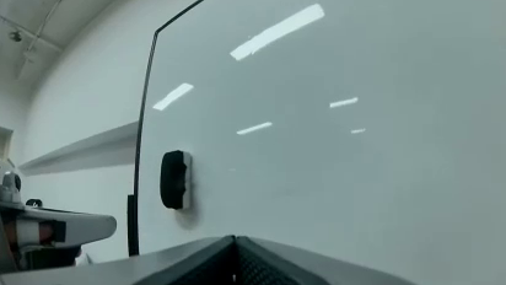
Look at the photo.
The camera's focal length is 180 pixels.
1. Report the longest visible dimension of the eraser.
11.1 centimeters
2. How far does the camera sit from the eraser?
33.1 centimeters
